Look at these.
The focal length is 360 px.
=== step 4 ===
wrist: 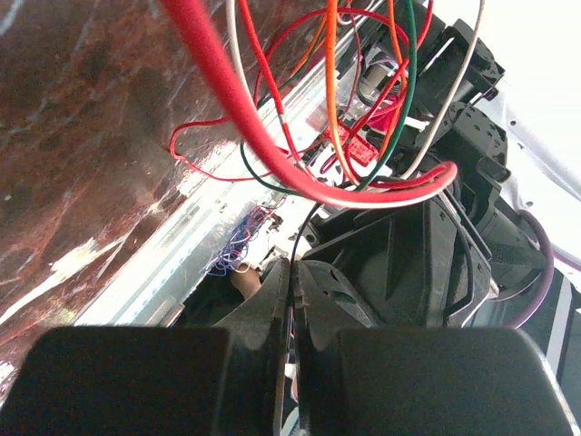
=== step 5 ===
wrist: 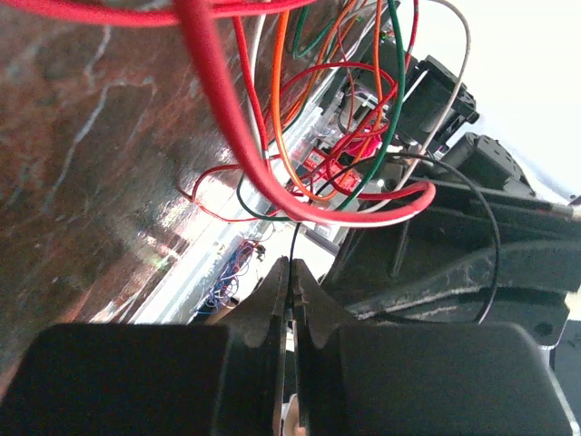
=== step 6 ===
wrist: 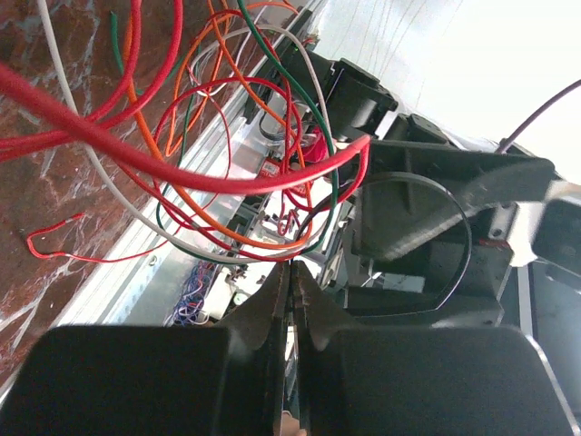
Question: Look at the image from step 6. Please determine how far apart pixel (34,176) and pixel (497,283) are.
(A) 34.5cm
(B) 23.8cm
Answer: B

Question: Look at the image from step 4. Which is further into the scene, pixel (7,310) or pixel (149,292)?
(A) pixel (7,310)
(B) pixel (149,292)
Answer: B

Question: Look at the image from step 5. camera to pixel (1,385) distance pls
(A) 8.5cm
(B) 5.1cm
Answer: A

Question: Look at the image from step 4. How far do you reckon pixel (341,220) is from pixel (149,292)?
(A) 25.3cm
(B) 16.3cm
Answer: B

